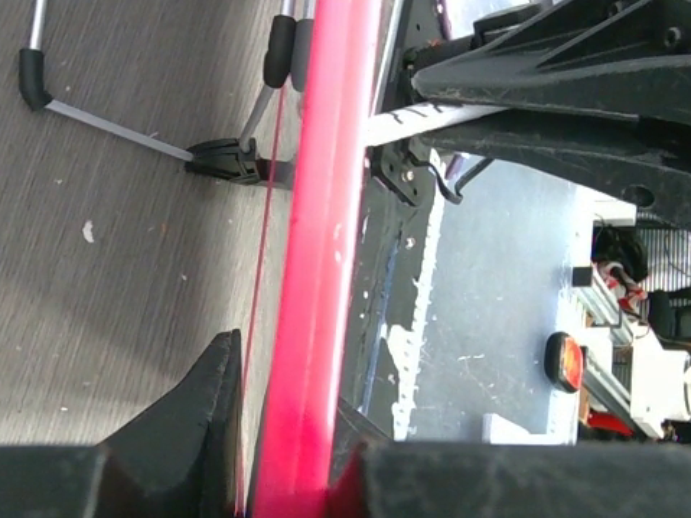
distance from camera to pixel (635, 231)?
The camera is 161.6in from pixel (635, 231).
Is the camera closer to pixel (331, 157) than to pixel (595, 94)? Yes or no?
yes
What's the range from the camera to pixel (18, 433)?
Its depth is about 9.7in.
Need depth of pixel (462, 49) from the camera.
19.0in from the camera.
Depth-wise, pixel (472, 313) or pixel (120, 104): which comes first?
Pixel (120, 104), by the look of it.
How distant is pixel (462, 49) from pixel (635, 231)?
It comes to 157.2in.
